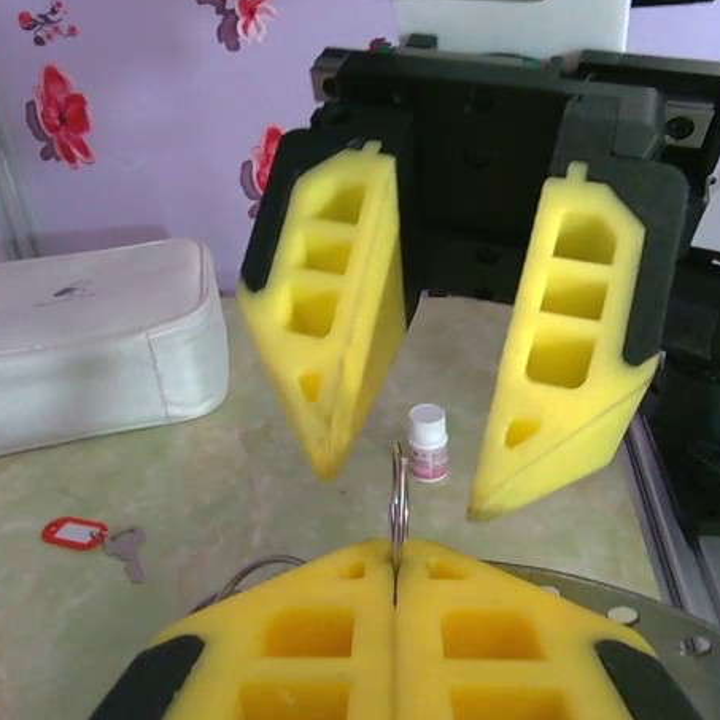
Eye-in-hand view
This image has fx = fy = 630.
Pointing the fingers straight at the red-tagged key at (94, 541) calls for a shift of 7.9in to the left and 9.6in down.
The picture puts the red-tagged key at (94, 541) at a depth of 16.1in.
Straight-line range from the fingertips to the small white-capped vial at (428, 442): 13.3in.
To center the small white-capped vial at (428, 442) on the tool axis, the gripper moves 0.8in to the right and 7.9in down.
